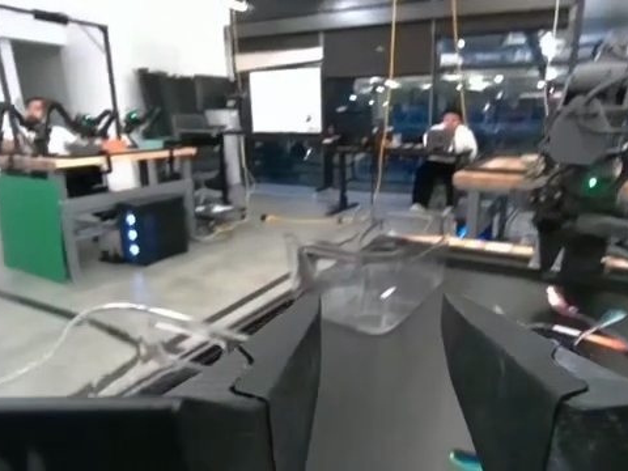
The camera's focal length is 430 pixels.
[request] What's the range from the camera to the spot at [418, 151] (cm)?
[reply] 394.2 centimeters
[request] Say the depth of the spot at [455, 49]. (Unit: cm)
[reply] 425.4 centimeters
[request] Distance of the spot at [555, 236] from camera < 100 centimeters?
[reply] Yes
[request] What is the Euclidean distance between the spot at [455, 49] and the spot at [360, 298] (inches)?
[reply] 175.8 inches
